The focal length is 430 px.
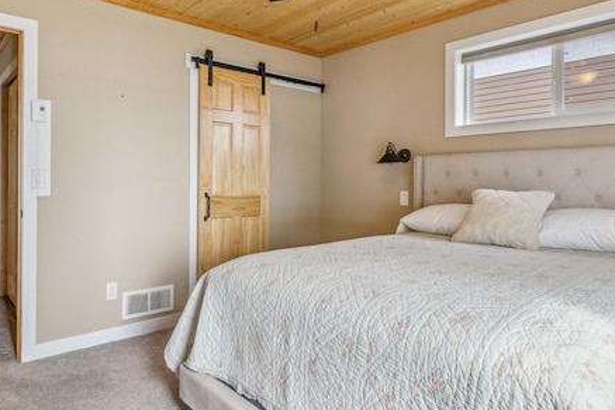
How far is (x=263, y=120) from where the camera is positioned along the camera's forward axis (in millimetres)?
3782

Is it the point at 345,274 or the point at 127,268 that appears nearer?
the point at 345,274

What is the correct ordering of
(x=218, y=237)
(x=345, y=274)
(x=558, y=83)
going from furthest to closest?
(x=218, y=237)
(x=558, y=83)
(x=345, y=274)

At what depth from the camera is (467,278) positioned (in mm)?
1626

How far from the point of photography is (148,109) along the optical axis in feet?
10.0

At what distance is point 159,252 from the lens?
3.19 meters

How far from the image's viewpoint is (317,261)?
1.86 meters

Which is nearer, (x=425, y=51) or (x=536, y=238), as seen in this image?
(x=536, y=238)

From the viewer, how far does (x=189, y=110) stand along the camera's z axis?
3.29m

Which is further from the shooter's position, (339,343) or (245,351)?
(245,351)

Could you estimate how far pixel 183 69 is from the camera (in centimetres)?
324

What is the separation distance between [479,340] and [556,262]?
1107 mm

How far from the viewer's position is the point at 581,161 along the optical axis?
8.88 feet

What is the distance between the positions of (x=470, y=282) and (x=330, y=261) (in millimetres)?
557

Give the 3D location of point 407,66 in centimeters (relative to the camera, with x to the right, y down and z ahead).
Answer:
(81, -114, 356)

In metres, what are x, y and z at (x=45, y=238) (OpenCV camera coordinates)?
(-1.70, 0.22, 2.63)

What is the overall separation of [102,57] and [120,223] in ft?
3.87

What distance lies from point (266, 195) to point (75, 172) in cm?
164

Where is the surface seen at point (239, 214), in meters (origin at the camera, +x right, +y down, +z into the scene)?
(-0.60, 0.08, 3.66)

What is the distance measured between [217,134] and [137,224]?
0.98 meters

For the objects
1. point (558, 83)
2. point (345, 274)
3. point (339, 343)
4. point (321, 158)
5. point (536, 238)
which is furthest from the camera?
point (321, 158)

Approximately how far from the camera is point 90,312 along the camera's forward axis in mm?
2853

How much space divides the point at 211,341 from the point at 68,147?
5.77 feet
